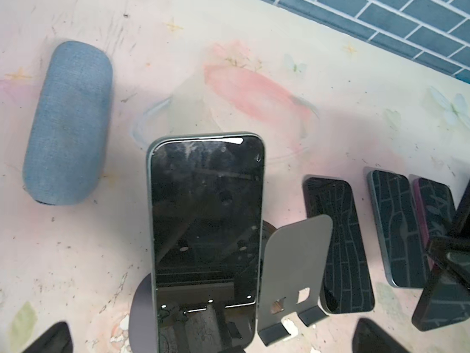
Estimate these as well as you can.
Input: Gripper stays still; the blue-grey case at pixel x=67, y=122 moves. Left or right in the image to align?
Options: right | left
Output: right
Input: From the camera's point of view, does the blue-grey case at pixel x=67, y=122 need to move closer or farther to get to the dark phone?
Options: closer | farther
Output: closer
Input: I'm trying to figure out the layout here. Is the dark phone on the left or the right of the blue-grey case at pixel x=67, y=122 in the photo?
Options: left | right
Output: right
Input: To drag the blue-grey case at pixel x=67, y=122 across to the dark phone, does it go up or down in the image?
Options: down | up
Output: down
